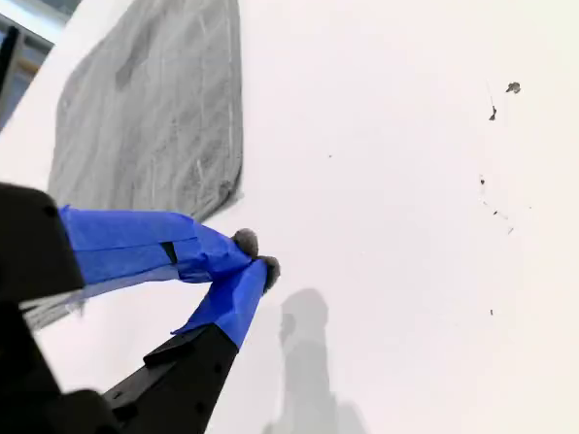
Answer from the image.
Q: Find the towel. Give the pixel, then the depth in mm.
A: (153, 114), 301 mm
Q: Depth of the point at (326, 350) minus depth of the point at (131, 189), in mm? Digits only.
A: -143
